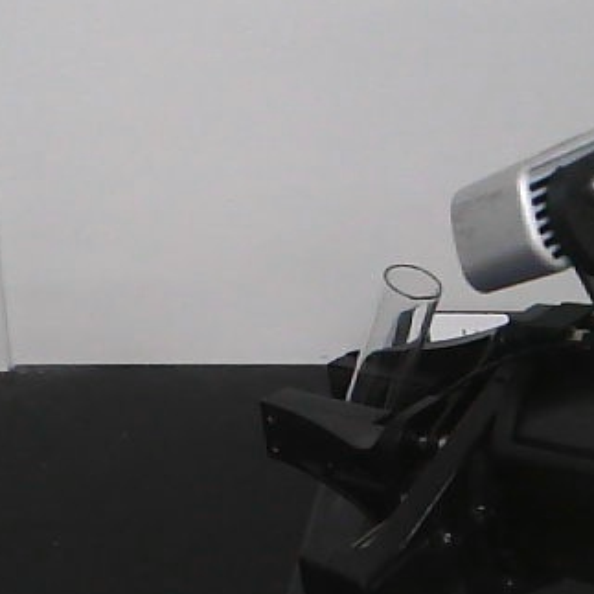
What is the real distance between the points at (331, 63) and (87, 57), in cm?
23.5
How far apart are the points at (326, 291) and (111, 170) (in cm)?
26.2
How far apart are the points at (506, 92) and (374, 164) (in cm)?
14.4
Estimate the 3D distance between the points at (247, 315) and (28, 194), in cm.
26.5
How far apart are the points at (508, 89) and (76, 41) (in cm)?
42.0
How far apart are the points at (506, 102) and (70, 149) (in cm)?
43.3
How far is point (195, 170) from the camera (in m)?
0.917
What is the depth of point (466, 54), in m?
0.866
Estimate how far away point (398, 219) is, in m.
0.936
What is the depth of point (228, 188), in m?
0.925
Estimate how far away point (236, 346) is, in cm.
100.4
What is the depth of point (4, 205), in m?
0.925
